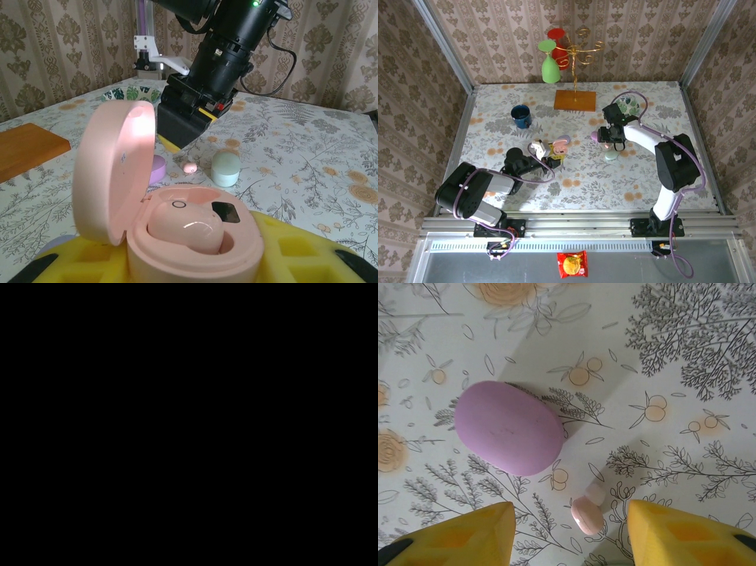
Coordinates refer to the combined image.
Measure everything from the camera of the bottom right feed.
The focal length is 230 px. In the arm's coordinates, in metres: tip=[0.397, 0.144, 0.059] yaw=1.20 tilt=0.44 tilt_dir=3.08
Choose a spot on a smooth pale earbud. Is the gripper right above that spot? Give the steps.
Smooth pale earbud: at (585, 515)
Going straight down, the gripper lands at: (581, 482)
Offset right in the picture ≈ 0.004 m
Offset up in the picture ≈ -0.015 m
Picture right, in the arm's axes = (cos(yaw), sin(yaw)) = (cos(1.20), sin(1.20)) = (0.362, 0.932)
Picture up, in the arm's axes = (-sin(yaw), cos(yaw)) = (-0.932, 0.362)
Move = offset right · picture right + offset up · picture up = 0.004 · (0.362, 0.932) + (-0.015) · (-0.932, 0.362) = (0.015, -0.002) m
Goal = tip + move = (0.397, 0.144) + (0.015, -0.002) = (0.412, 0.142) m
Distance to move = √(0.015² + (-0.002)²) = 0.015 m
Lined up (within 0.02 m)? 0.015 < 0.02, so yes
